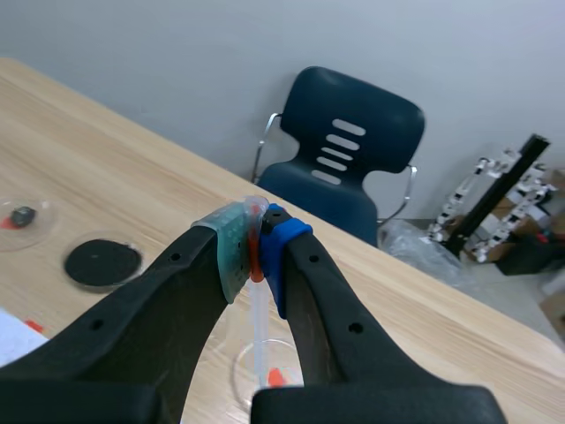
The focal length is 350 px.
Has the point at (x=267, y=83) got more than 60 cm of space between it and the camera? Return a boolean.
True
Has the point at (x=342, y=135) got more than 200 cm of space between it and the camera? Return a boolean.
False
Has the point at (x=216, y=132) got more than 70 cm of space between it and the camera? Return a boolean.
True
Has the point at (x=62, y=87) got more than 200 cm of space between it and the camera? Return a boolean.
False
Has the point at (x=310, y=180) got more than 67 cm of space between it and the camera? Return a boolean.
True
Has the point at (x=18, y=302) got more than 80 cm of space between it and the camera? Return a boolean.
False
